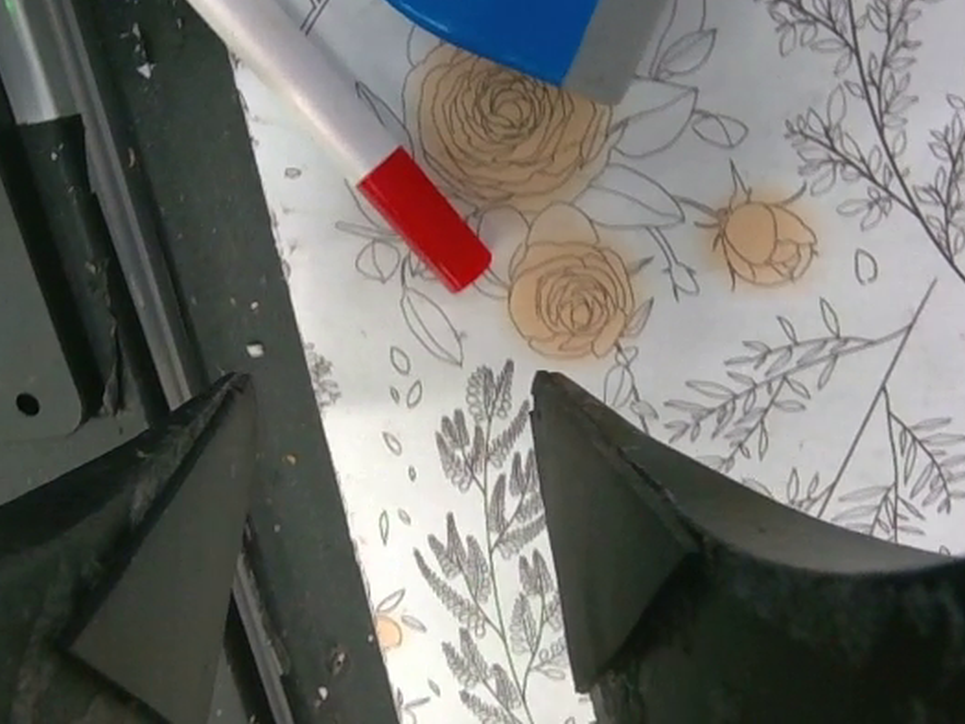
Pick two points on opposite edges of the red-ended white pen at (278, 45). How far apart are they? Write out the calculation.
Actual span ≈ 1.2 cm
Edge pixels: (253, 69), (297, 29)
Span in pixels = √((297 − 253)² + (69 − 29)²) = 59 px
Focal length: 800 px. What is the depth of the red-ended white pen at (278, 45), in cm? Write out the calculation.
Depth = focal length × actual span ÷ span in pixels = 800 × 1.2 ÷ 59 = 16.3 cm
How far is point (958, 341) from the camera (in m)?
0.16
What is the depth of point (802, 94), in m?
0.15
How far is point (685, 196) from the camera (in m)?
0.16
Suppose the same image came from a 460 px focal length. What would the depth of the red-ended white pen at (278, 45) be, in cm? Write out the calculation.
Depth = focal length × actual span ÷ span in pixels = 460 × 1.2 ÷ 59 = 9.4 cm
